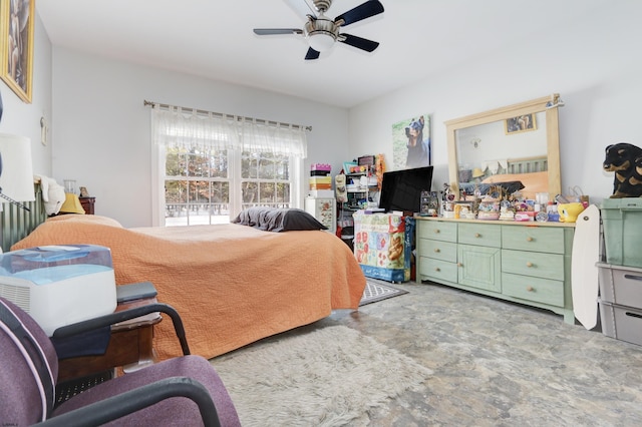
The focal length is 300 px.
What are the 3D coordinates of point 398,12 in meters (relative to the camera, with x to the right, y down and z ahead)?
(0.68, -1.77, 2.64)

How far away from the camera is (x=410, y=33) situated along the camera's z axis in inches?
117

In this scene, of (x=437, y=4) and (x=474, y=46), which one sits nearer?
(x=437, y=4)

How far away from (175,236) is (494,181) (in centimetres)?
319

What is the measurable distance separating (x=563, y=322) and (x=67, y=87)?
17.4 feet

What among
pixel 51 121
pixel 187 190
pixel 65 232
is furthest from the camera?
pixel 187 190

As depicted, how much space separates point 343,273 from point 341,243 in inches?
9.8

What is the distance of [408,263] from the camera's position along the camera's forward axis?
3.82 m

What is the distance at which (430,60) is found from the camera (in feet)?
11.7

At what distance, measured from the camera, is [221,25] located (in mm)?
2801

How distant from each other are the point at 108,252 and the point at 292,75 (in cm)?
340

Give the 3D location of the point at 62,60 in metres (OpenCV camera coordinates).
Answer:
(-2.74, -1.62, 3.19)

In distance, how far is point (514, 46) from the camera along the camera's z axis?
321 centimetres

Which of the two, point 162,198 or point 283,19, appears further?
point 162,198

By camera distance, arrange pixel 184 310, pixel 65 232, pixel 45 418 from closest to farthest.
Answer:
pixel 45 418
pixel 65 232
pixel 184 310

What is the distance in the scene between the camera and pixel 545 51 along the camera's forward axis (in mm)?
2988

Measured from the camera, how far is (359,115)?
202 inches

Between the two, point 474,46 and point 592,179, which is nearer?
point 592,179

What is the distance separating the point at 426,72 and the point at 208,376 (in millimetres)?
4148

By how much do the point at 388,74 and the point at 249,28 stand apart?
1.90 metres

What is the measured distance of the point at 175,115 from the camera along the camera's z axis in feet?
12.2

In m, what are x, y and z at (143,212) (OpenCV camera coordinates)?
(-2.15, -0.01, 3.65)

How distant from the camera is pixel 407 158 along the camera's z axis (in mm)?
4293
